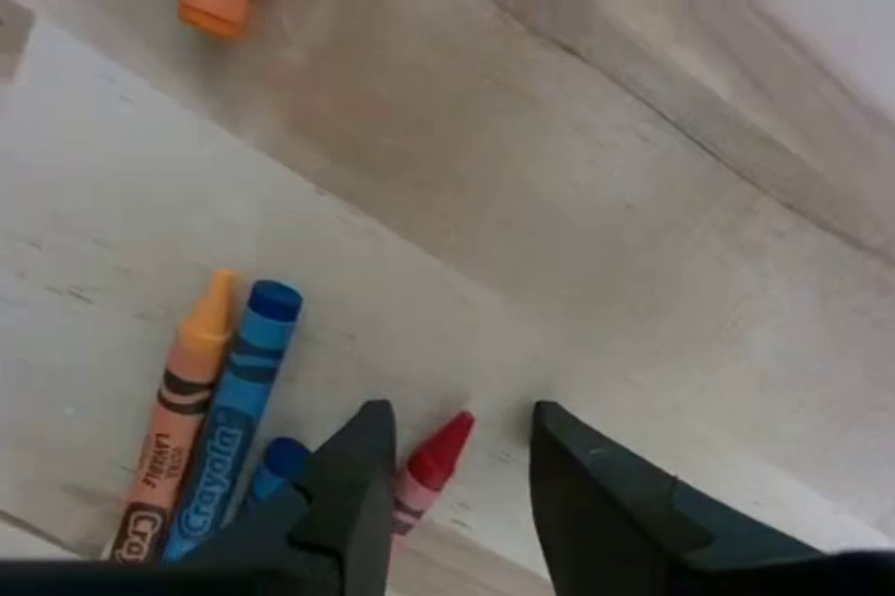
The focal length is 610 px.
Measured from the fingertips, the blue crayon located at 230,432 is 1.8 inches away.
In the left-right direction, the orange crayon located at 185,400 is displaced from the claw by 2.1 inches to the left.
The lateral move that lines the hand up with the red crayon located at 432,468 is 0.3 inches to the left.
